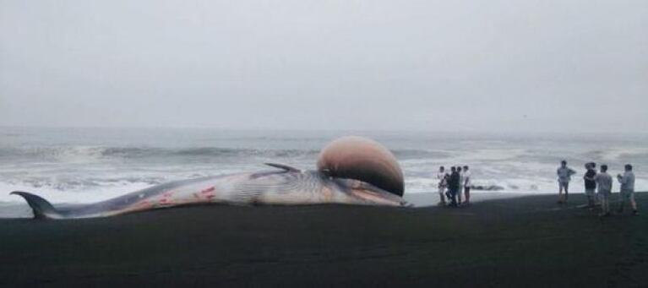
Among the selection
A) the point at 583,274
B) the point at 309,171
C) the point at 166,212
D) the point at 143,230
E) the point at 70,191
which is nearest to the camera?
the point at 583,274

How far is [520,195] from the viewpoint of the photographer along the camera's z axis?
16.1 metres

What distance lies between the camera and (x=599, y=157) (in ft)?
133

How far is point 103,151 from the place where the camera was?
38812 millimetres

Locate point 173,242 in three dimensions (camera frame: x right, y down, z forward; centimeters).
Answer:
(-203, 133, 755)

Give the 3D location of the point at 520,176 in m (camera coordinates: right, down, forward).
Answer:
(8.19, 1.33, 23.27)

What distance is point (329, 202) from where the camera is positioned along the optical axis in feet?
39.4

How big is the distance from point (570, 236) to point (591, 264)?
2144 millimetres

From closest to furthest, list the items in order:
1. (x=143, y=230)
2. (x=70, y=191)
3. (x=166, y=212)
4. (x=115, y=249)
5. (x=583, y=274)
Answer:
(x=583, y=274)
(x=115, y=249)
(x=143, y=230)
(x=166, y=212)
(x=70, y=191)

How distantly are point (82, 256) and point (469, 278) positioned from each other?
4.49 meters

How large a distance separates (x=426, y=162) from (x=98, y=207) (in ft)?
76.8

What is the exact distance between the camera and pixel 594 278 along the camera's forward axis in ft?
18.5

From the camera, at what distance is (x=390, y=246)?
7.41 meters

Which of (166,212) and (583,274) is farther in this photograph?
(166,212)

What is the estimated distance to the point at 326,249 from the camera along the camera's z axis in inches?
283

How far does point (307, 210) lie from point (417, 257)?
450 cm

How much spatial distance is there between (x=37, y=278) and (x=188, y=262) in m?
1.53

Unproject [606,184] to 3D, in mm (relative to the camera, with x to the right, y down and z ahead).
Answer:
(5741, 825, 11383)

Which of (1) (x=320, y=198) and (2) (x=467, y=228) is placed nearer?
(2) (x=467, y=228)

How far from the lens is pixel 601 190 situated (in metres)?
11.4

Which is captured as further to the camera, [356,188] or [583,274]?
[356,188]

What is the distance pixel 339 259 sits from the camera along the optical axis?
652 cm

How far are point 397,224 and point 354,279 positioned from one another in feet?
12.8
